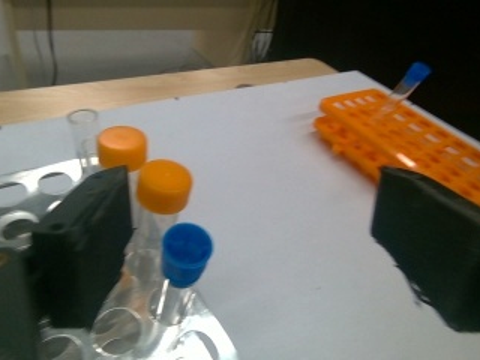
Which is nearest the camera out of the orange cap @ (164,182) and the orange rack? -> Should be the orange cap.
Quick one: is the orange cap @ (164,182) under 4 cm wide? Return a boolean. -> True
